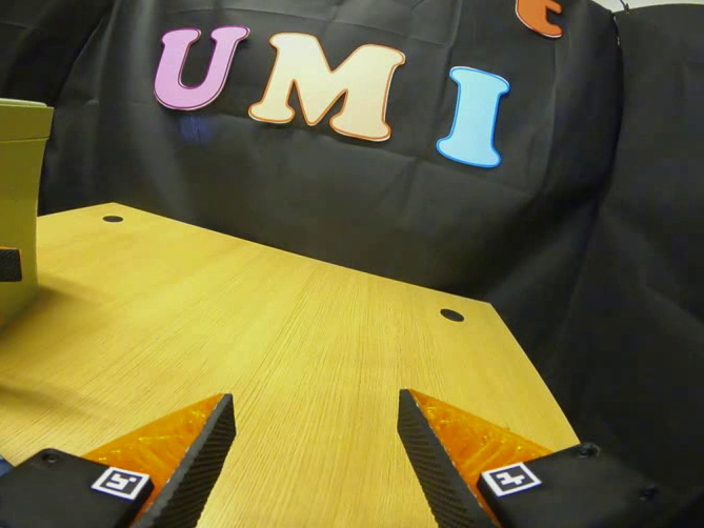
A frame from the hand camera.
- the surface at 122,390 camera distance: 26cm
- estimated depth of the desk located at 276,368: 38cm
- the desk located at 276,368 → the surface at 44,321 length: 31cm
